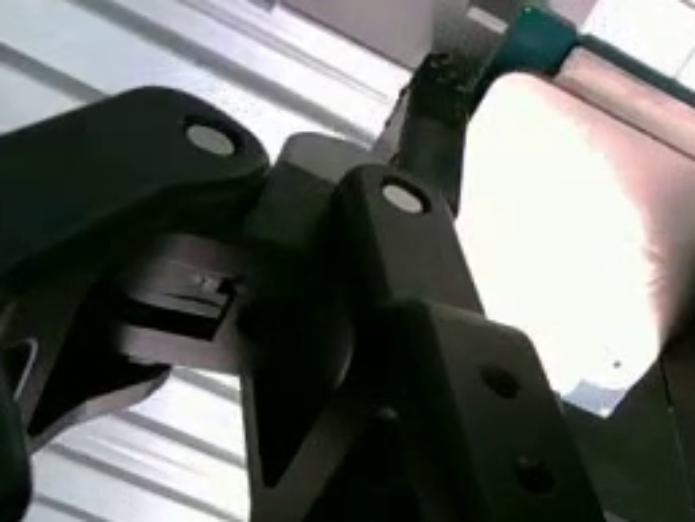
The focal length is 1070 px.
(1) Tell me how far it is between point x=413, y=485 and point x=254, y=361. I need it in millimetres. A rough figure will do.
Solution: Around 34 mm, point to point.
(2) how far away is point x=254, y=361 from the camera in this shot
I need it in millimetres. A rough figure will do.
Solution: Point x=254, y=361 sits about 110 mm away.
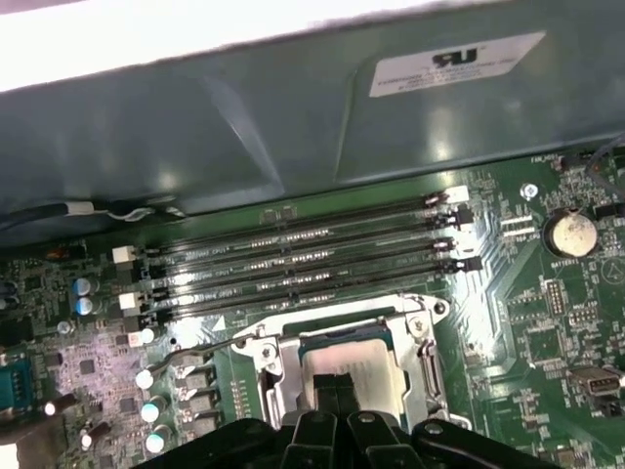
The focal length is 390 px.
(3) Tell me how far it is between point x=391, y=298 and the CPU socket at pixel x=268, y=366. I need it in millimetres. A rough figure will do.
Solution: Around 65 mm, point to point.
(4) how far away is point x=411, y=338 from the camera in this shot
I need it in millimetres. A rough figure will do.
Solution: Point x=411, y=338 sits about 175 mm away.
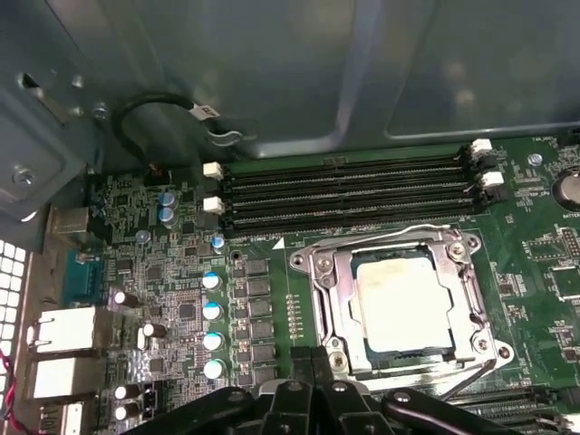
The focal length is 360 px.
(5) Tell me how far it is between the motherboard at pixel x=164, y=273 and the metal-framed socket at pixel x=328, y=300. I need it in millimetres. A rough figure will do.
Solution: Around 85 mm, point to point.
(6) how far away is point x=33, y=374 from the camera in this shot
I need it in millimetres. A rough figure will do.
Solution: Point x=33, y=374 sits about 142 mm away.
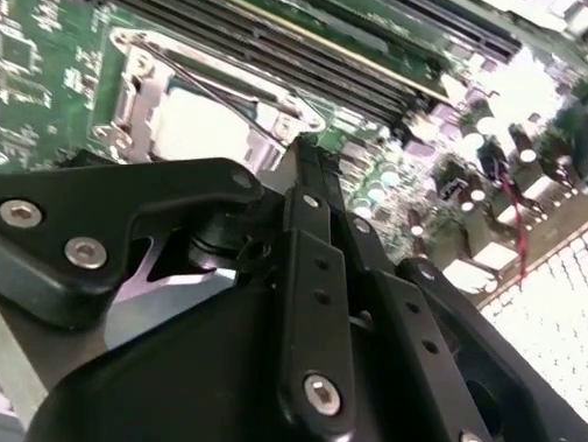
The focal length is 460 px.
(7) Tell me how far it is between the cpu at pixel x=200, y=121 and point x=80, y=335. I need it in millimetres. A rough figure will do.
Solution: Around 154 mm, point to point.
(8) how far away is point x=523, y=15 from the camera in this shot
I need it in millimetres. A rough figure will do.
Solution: Point x=523, y=15 sits about 109 mm away.
